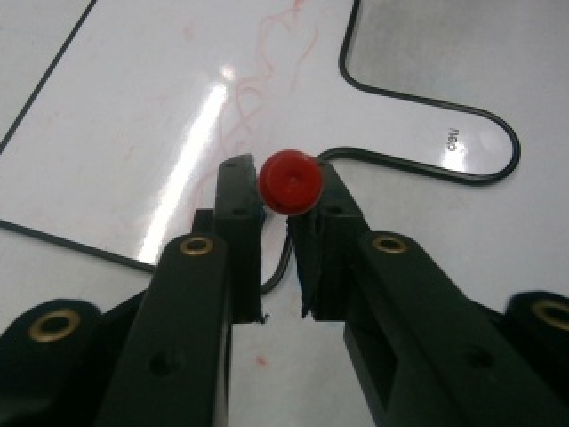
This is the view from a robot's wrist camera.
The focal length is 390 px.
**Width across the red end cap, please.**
1.4 cm.

